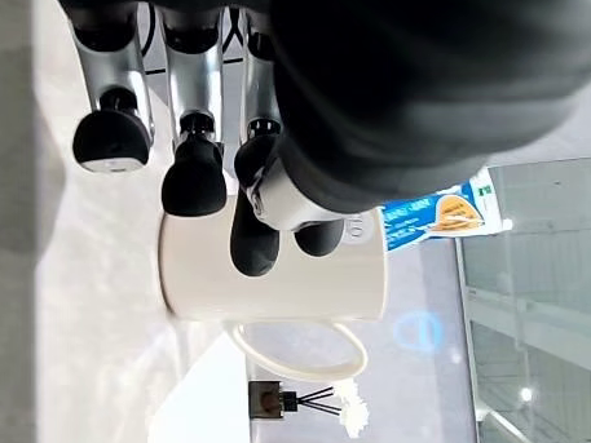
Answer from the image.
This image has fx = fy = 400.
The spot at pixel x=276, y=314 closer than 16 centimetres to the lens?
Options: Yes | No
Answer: No
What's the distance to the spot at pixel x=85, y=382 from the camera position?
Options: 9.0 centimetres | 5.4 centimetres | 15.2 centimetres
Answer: 15.2 centimetres
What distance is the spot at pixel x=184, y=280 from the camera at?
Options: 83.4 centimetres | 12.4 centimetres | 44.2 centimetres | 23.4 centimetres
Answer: 23.4 centimetres
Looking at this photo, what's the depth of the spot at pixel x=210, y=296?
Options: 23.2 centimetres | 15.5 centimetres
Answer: 23.2 centimetres
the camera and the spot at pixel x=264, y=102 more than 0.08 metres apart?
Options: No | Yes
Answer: Yes
